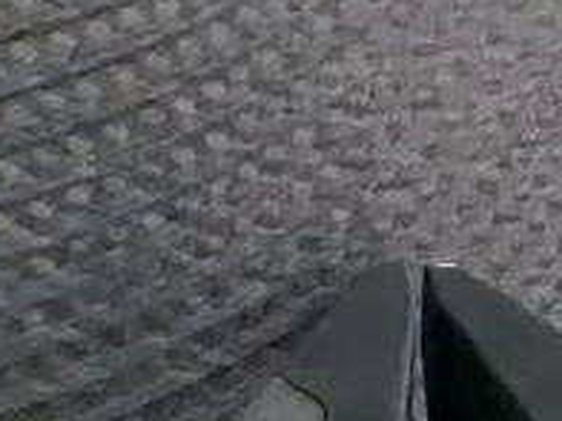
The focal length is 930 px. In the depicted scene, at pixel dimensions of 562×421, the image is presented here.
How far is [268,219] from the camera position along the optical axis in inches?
4.18

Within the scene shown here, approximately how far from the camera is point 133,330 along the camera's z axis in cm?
10.1

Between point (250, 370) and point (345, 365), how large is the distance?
0.105ft

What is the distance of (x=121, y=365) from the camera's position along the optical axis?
0.101 metres

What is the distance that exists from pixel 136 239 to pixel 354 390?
3.7 cm

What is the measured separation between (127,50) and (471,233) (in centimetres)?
4.9

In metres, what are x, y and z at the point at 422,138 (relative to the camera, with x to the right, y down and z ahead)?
(0.018, -0.009, 0.113)

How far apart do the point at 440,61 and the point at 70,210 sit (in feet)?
0.156

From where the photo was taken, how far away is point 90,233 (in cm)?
9.8

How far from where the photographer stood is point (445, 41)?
0.370 feet

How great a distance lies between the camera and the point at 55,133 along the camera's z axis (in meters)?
0.095

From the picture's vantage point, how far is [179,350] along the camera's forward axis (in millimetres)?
104

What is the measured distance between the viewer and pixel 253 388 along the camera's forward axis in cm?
10.8

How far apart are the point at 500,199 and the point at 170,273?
44 mm

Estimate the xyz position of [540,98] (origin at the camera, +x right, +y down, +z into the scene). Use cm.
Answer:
(3.4, -1.5, 12.0)

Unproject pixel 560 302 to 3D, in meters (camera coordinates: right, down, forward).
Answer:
(0.038, 0.012, 0.124)

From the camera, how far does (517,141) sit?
119 millimetres
